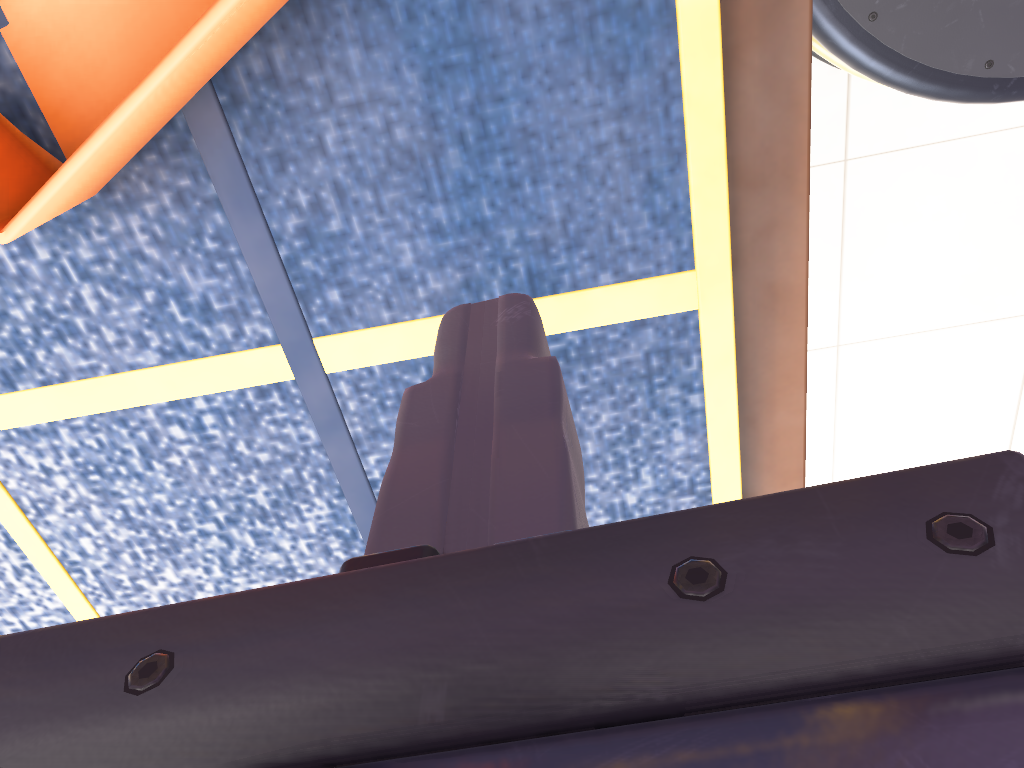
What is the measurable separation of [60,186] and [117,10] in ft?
0.204

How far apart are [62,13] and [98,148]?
6.2cm

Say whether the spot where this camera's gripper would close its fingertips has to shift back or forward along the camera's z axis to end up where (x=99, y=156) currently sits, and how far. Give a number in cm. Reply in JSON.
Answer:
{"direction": "forward", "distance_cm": 6.2}

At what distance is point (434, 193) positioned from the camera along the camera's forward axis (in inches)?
10.48

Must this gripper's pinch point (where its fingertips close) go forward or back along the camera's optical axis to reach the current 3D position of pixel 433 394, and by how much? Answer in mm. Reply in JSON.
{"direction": "back", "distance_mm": 35}

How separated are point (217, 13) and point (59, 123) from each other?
10.8 centimetres

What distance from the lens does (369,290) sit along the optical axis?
0.942 ft

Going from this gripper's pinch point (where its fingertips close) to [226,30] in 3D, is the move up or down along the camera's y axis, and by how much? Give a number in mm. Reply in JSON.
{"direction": "up", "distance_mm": 87}

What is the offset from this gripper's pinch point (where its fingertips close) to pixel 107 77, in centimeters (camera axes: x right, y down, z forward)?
(-13.2, -9.3, 8.7)

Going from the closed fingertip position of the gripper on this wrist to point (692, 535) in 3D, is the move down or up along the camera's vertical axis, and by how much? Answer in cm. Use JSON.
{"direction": "down", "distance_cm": 2.3}

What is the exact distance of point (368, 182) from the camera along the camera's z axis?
0.264 meters

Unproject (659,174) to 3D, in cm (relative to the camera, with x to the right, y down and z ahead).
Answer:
(5.3, -7.6, 26.2)

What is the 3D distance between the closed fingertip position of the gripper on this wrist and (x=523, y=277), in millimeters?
132

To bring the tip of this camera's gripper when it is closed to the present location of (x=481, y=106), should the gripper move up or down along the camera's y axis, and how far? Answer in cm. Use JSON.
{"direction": "up", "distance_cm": 8.6}

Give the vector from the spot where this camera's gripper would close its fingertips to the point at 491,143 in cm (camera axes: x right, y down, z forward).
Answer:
(-0.4, -7.6, 10.1)

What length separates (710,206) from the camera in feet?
0.875

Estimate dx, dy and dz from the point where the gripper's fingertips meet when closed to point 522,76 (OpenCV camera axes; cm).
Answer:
(0.7, -9.4, 8.9)

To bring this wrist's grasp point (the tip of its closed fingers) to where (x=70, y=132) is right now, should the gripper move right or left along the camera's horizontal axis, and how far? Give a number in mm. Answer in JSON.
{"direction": "left", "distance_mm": 152}

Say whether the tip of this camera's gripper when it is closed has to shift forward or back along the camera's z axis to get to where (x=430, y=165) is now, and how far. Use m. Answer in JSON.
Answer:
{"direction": "forward", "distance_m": 0.105}

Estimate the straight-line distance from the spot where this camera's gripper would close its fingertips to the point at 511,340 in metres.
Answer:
0.024
